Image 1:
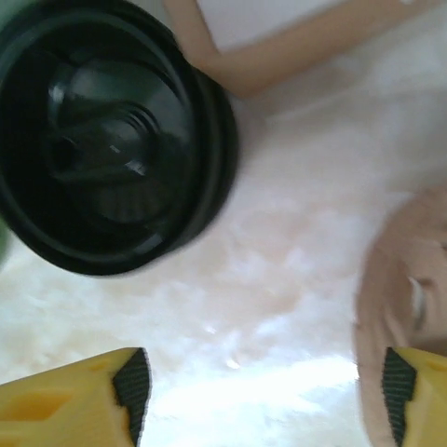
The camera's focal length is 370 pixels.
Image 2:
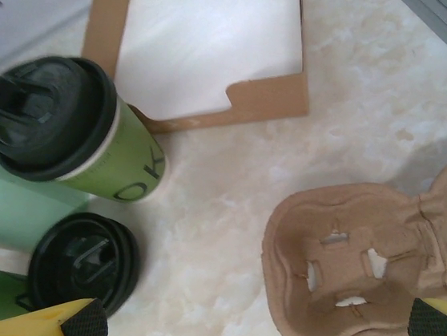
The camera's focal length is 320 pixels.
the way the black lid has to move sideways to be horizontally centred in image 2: right.
